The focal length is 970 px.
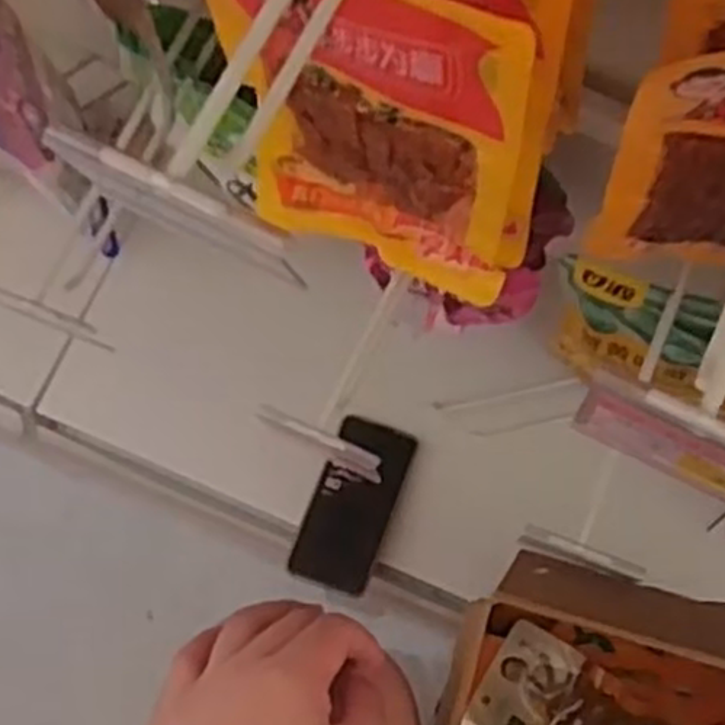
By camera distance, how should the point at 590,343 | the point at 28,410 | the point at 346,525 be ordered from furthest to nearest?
the point at 28,410
the point at 346,525
the point at 590,343

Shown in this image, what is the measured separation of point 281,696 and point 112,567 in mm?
688

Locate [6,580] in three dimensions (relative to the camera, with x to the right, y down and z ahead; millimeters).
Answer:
(-385, 245, 1103)

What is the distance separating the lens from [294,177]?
1.926ft

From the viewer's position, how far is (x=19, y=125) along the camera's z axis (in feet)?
2.85

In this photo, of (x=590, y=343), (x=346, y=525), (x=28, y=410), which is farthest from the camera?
(x=28, y=410)

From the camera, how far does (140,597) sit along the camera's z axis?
1.07 meters

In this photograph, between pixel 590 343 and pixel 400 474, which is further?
pixel 400 474

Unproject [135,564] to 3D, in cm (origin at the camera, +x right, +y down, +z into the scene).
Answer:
(-24.3, 22.3, 107.5)

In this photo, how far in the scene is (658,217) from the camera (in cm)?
50.4

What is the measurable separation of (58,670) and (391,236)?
0.72 metres

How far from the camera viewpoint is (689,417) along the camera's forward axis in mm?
286

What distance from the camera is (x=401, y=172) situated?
0.51 m

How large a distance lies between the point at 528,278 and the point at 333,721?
1.474ft

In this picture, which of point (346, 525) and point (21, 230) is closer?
point (346, 525)

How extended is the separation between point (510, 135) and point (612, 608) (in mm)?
290

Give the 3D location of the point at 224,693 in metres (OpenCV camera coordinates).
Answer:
(-0.065, 0.158, 0.453)

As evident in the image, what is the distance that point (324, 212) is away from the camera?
1.960 feet

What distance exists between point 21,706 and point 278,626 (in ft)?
2.32

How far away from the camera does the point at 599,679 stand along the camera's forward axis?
0.77 m

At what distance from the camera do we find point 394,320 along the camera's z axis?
100.2 cm

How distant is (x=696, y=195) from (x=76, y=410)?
0.71m
